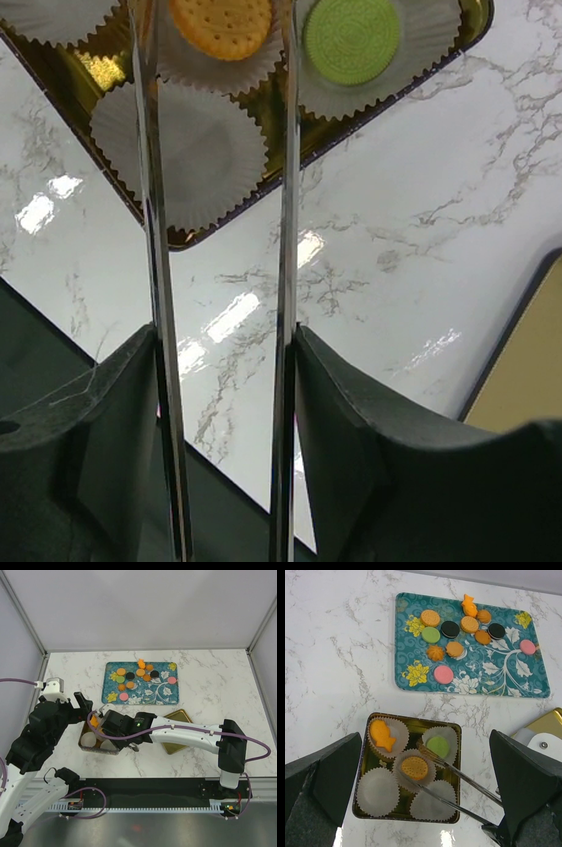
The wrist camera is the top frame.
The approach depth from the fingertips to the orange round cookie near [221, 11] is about 13 centimeters.
